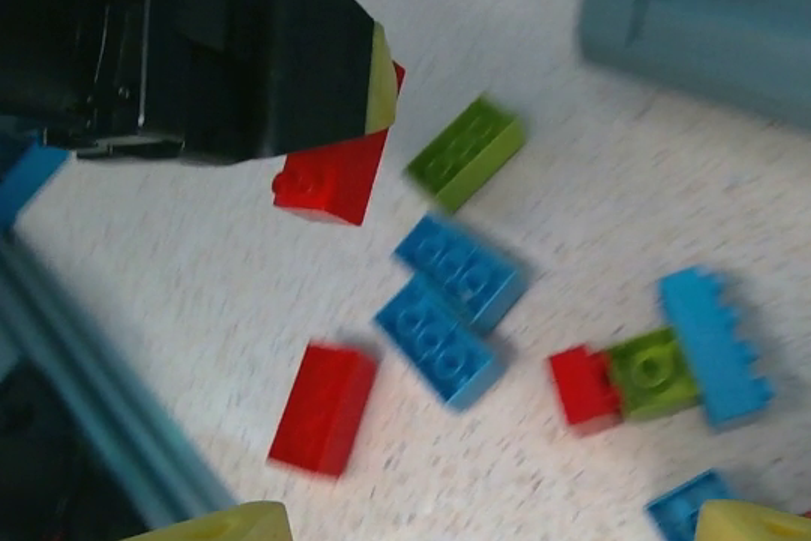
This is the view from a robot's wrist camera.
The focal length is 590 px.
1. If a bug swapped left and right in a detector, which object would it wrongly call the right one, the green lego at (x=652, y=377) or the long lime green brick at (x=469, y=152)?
the long lime green brick
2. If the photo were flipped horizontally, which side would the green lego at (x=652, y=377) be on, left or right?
left
